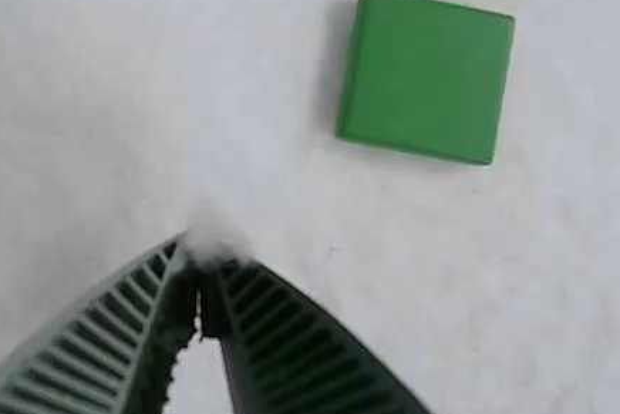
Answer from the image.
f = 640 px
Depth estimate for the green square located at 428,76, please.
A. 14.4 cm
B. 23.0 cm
A
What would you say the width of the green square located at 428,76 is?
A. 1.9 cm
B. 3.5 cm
B
